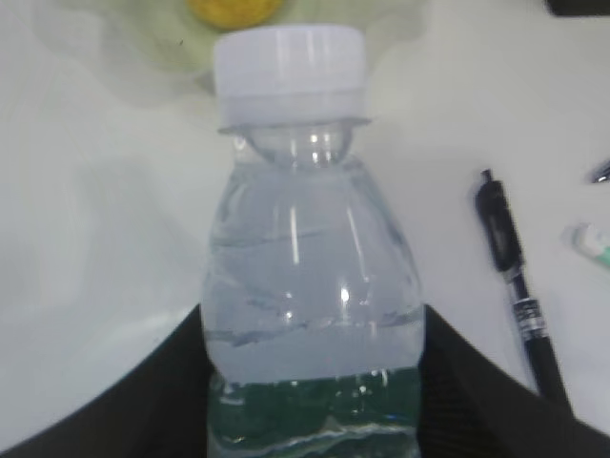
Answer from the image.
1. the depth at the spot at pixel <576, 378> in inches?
9.0 inches
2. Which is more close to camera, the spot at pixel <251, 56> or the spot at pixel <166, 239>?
the spot at pixel <251, 56>
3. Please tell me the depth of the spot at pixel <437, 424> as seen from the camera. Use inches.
3.7 inches
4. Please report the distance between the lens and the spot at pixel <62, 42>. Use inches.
11.3 inches
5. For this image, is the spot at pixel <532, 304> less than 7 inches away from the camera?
no
